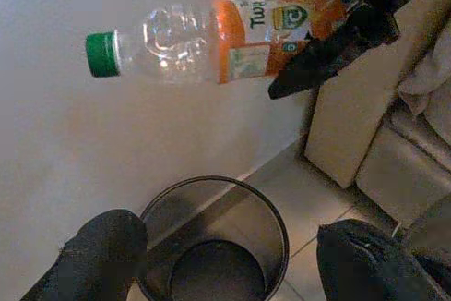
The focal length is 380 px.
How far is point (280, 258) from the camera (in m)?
0.715
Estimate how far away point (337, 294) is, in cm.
8.9
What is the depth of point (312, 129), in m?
0.869
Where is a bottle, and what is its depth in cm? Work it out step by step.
Position in the image: (229, 41)
Edges: (88, 56), (339, 27)
Apparent size = sqrt((339 - 88)^2 + (56 - 27)^2) = 253 px
Actual size: about 16.5 cm
Depth = focal length * actual size / apparent size = 380 * 16.5 / 253 = 24.8 cm
